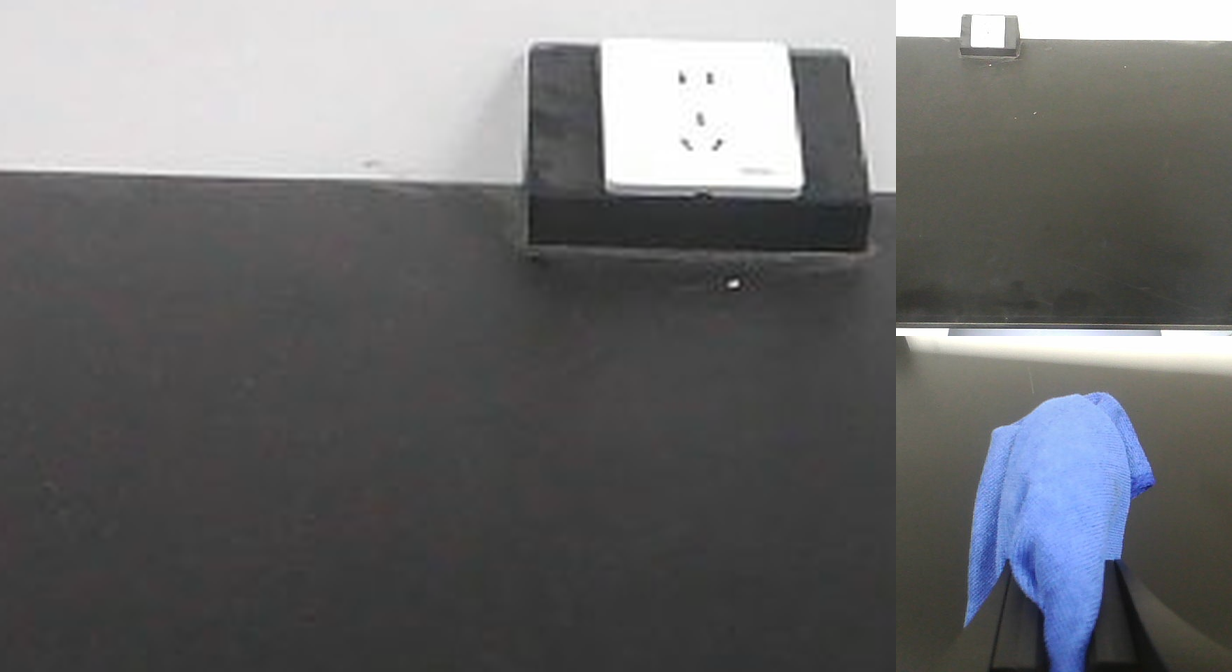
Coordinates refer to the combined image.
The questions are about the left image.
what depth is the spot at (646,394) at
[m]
about 0.601 m
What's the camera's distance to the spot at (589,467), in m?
about 0.547 m
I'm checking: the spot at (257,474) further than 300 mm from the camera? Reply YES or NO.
YES
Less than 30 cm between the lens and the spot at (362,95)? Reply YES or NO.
NO
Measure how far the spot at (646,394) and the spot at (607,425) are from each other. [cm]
about 3.1 cm
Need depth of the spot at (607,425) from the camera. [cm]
about 57.6 cm
